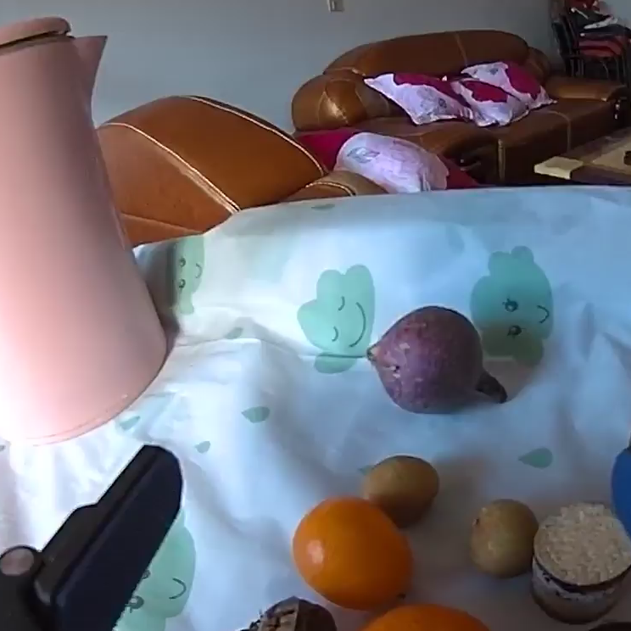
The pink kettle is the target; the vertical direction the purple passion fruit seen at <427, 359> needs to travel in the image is up.
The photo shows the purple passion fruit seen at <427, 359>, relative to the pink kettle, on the right.
